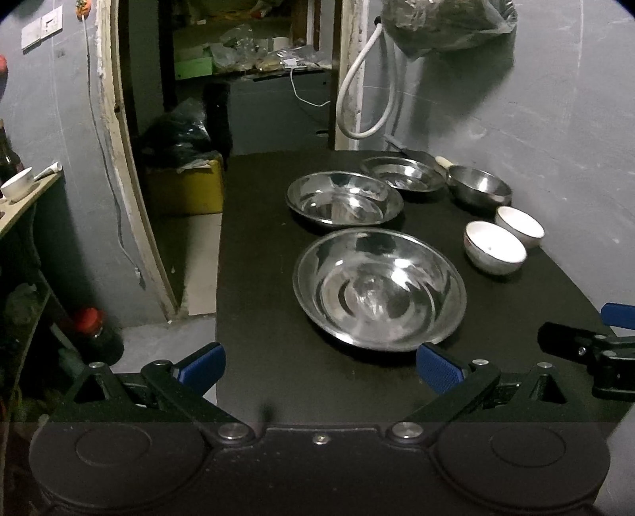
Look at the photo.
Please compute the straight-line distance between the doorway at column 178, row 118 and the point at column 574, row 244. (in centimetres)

189

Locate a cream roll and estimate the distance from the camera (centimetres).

Cream roll not found

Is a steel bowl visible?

Yes

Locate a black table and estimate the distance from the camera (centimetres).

column 258, row 246, 35cm

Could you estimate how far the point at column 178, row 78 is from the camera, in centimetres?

139

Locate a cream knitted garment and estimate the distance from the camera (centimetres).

Not in the image

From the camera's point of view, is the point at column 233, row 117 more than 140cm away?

No

